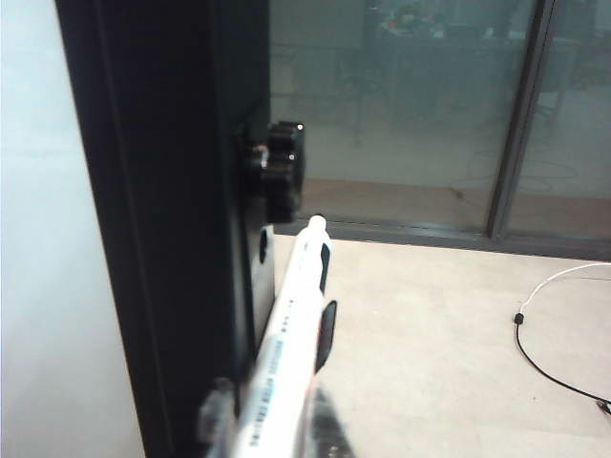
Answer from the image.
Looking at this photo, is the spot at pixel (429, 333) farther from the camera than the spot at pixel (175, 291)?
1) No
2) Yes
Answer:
2) Yes
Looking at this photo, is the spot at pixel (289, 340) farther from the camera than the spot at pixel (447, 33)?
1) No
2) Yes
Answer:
1) No
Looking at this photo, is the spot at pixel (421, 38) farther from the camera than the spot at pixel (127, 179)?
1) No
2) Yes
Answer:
2) Yes
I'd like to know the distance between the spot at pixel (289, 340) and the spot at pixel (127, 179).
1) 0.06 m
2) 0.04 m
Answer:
1) 0.06 m
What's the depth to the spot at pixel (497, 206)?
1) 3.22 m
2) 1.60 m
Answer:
2) 1.60 m
